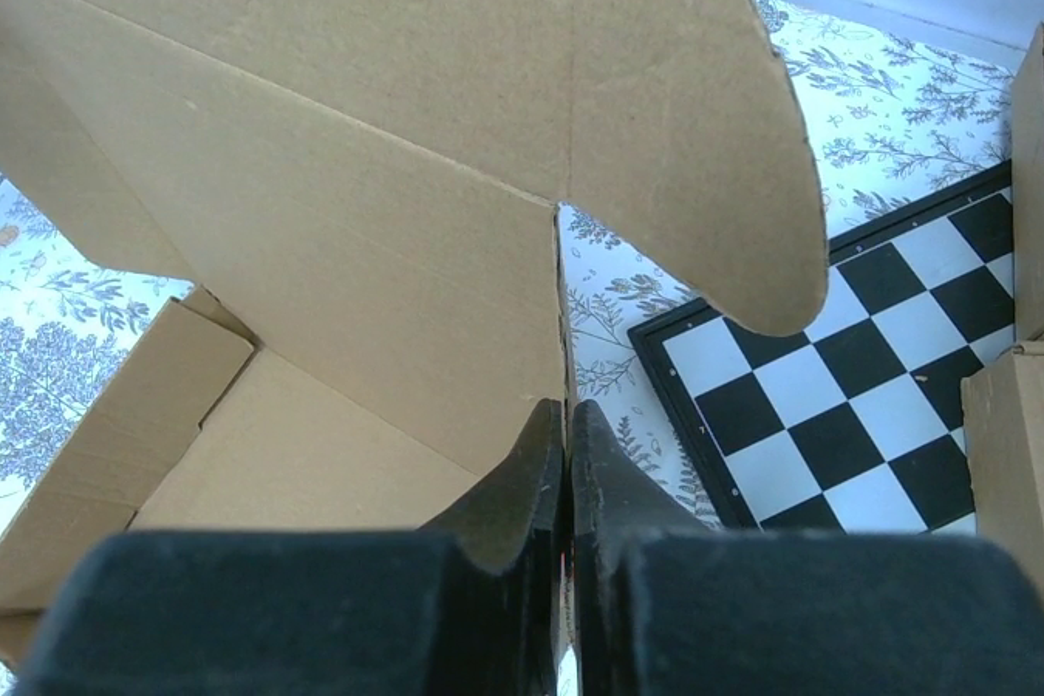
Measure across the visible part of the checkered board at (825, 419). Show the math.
True size ≈ 17.8 cm
Edge pixels: (703, 474), (1013, 336)
Apparent size = √((1013 - 703)² + (474 - 336)²) = 339 px
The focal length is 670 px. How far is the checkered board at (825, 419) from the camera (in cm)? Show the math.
Depth = focal length · true size / apparent size = 670 · 17.8 / 339 = 35.2 cm
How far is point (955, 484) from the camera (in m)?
0.32
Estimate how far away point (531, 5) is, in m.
0.10
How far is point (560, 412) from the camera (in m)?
0.13
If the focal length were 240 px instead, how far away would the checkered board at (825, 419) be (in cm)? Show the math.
Depth = focal length · true size / apparent size = 240 · 17.8 / 339 = 12.6 cm
